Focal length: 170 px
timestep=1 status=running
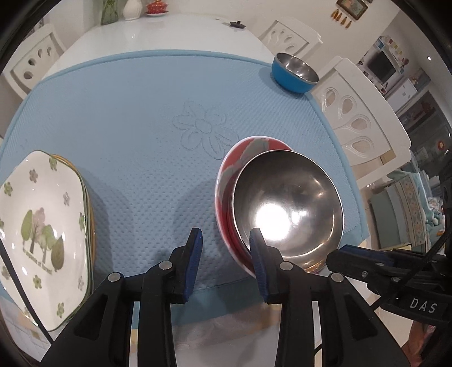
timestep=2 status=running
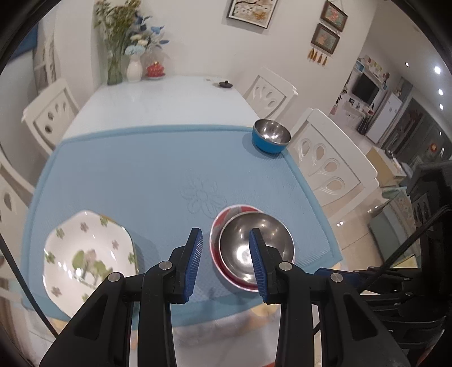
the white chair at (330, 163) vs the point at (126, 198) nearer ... point at (126, 198)
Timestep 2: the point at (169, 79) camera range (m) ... 0.767
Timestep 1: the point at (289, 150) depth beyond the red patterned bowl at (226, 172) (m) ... 0.023
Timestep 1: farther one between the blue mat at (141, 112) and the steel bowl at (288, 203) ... blue mat
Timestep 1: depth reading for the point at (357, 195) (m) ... 0.269
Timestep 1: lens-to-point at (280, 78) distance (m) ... 0.309
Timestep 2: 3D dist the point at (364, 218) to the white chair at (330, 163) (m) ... 1.766
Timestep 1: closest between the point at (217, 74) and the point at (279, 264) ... point at (279, 264)
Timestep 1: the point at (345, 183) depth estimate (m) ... 0.271
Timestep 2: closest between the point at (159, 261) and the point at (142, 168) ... point at (159, 261)
